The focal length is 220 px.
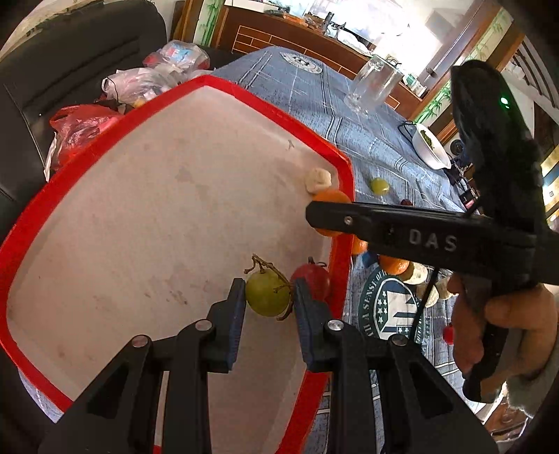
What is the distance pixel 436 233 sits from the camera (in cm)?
6.0

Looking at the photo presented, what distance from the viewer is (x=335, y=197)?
0.15 m

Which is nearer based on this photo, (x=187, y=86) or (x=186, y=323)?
(x=186, y=323)

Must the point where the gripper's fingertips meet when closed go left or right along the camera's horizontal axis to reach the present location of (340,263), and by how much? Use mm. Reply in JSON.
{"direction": "right", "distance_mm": 55}

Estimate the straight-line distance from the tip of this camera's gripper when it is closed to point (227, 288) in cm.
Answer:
2.6

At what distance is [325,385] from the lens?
3.91 inches

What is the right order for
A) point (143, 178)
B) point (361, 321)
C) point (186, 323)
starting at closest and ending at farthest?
point (186, 323) → point (143, 178) → point (361, 321)

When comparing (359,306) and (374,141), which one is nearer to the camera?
(359,306)

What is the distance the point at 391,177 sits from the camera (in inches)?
11.70

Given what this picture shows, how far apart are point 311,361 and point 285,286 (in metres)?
0.06

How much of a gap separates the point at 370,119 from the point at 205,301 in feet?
1.68

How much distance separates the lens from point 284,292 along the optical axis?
0.397 feet

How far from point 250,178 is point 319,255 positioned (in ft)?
0.29

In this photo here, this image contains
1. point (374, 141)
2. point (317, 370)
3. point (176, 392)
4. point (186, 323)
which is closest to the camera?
point (176, 392)

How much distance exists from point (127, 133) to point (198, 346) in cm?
16.6

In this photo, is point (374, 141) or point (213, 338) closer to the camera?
point (213, 338)

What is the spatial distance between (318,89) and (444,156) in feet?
1.35

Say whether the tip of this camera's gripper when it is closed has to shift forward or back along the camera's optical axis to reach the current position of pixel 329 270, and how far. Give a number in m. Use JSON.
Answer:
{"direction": "forward", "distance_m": 0.032}

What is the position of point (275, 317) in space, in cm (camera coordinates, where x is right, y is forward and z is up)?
(0.4, 13.3, -5.8)

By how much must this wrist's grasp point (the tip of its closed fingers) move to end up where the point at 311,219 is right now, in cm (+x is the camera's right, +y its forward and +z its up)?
(2.9, 1.6, 4.2)

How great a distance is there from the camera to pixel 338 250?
0.17 meters

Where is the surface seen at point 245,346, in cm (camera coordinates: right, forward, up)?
(-1.4, 11.8, -7.2)

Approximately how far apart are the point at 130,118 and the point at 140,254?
109 mm

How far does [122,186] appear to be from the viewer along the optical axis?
12.8 centimetres

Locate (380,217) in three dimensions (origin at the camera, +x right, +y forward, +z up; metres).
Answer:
(0.046, 0.079, 0.005)

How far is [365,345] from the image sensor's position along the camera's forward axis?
0.07 metres

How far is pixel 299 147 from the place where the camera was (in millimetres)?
237
